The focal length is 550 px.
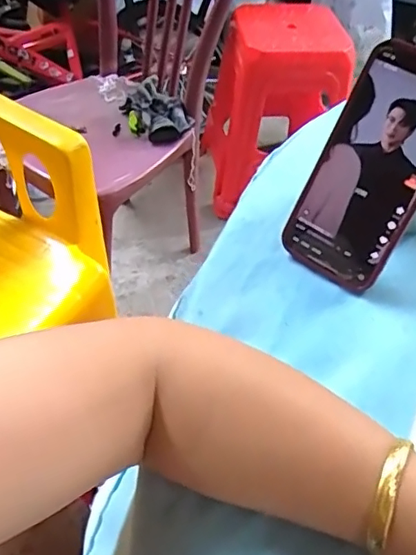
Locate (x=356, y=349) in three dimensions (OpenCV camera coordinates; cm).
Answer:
(9.7, 4.7, 36.0)

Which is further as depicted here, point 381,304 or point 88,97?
point 88,97

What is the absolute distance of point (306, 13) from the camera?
154.9cm

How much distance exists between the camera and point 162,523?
29.3cm

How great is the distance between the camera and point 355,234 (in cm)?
38.9

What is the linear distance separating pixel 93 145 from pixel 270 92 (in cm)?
57.6

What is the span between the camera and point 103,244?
42.26 inches

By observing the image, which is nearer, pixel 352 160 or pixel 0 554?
pixel 352 160

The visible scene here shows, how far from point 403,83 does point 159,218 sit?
1.474m

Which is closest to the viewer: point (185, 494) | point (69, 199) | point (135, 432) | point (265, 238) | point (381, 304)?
point (135, 432)

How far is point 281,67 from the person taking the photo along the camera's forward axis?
4.825 ft

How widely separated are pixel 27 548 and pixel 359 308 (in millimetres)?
913

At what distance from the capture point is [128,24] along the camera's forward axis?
6.625 feet

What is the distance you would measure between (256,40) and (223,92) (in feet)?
1.081

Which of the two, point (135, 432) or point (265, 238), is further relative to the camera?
point (265, 238)

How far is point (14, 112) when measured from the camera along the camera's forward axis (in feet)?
3.212

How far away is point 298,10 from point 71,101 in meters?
0.710

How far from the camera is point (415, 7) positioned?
7.093 feet

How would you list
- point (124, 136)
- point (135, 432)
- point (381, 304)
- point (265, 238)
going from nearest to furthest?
point (135, 432)
point (381, 304)
point (265, 238)
point (124, 136)

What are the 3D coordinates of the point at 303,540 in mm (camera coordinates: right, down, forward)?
(49, 134, 285)

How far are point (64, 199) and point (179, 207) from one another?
868mm

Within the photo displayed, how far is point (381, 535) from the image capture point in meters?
0.253

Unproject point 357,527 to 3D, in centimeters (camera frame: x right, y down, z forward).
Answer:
(7.0, 11.6, 25.9)
